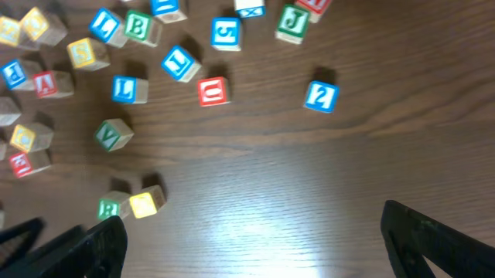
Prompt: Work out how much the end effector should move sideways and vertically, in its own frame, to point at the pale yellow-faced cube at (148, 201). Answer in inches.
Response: Go 4.9 in to the left and 5.4 in down.

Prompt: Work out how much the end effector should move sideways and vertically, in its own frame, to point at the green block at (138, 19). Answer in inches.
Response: In the tool frame, pointing the fingers straight at the green block at (138, 19) calls for a shift of 5.0 in to the left and 3.0 in up.

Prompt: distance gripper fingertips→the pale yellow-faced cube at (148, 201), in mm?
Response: Around 261 mm, I'd say.

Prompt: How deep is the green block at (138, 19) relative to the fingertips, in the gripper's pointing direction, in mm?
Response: Around 248 mm to go.

